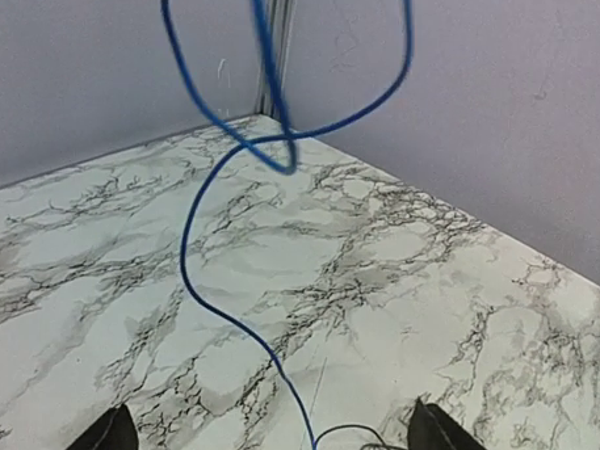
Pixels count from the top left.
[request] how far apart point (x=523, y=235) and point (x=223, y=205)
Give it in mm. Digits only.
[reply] 414
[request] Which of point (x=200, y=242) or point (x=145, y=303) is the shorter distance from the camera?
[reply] point (x=145, y=303)
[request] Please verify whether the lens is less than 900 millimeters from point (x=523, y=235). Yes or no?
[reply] Yes
